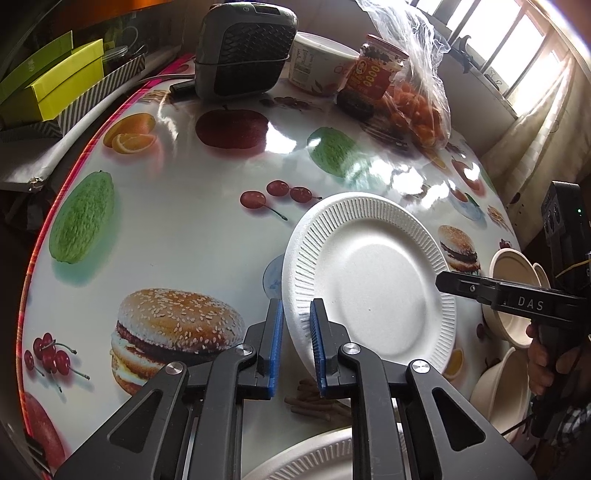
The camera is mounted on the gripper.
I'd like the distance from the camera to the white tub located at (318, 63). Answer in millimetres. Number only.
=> 247
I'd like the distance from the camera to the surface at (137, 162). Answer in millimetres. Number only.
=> 163
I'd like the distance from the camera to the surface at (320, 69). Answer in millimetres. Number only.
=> 256
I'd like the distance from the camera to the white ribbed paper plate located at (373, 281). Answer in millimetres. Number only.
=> 162
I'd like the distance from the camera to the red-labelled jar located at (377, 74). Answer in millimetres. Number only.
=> 227
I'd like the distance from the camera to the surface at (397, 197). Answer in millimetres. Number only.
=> 232
